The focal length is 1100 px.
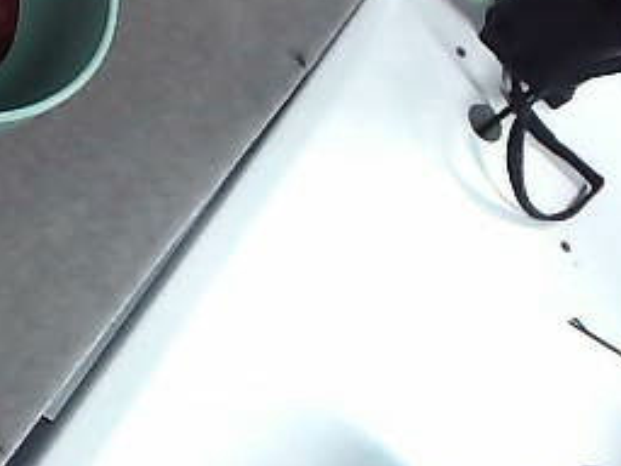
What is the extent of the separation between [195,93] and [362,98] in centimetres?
8.6

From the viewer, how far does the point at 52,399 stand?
0.354 metres

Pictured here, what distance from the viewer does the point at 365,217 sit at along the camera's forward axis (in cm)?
46.2

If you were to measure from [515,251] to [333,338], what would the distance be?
117 mm

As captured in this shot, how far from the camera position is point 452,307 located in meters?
0.471

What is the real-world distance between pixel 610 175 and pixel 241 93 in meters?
0.212

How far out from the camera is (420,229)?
47.8 cm

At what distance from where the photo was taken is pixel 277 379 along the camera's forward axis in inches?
16.02

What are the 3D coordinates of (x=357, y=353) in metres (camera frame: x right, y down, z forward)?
(0.018, 0.047, 0.433)

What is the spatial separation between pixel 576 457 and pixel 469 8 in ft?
0.724

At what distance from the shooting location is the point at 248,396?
1.303 ft

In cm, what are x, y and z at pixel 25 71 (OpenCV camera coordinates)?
(-9.7, -5.5, 36.9)

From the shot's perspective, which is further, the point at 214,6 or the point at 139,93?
the point at 214,6

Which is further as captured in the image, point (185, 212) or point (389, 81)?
point (389, 81)

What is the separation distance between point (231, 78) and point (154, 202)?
73 mm

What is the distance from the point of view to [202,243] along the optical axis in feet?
1.354

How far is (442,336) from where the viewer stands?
0.462 metres

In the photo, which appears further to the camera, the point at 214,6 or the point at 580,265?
the point at 580,265

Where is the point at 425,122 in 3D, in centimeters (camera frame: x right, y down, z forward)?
(5.2, -5.0, 50.5)

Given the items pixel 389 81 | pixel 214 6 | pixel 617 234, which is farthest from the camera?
pixel 617 234

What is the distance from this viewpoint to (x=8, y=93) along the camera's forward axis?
365 mm

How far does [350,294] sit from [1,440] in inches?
6.26

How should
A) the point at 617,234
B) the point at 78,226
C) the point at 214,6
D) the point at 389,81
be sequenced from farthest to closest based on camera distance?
the point at 617,234, the point at 389,81, the point at 214,6, the point at 78,226
